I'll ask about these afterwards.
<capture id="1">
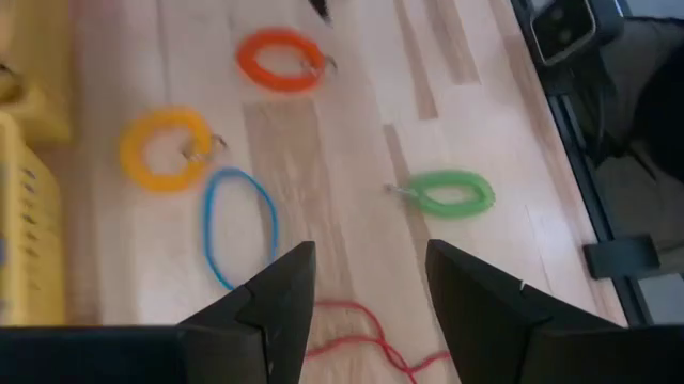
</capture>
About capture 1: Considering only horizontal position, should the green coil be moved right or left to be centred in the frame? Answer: left
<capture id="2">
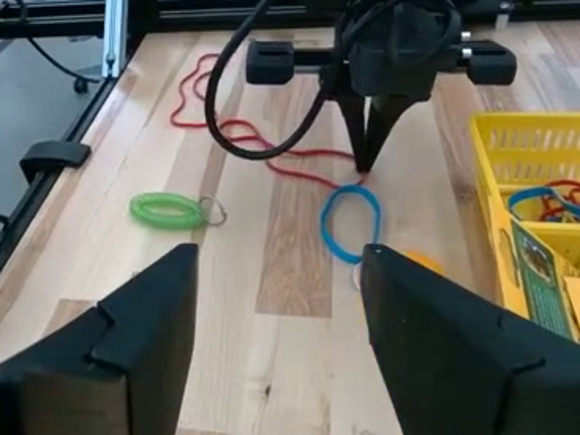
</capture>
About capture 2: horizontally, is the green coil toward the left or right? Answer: left
